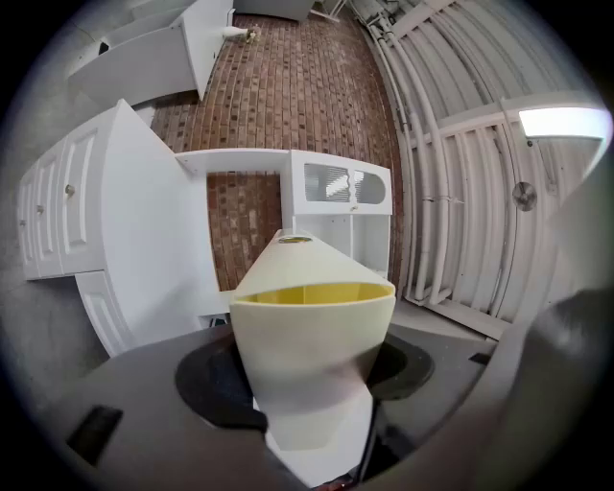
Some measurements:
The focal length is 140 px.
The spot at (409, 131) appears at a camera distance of 45.8 inches.
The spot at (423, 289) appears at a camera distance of 50.7 inches.
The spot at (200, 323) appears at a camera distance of 22.8 inches.
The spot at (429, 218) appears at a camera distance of 45.5 inches.
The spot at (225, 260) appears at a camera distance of 34.3 inches.
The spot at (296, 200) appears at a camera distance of 25.6 inches.
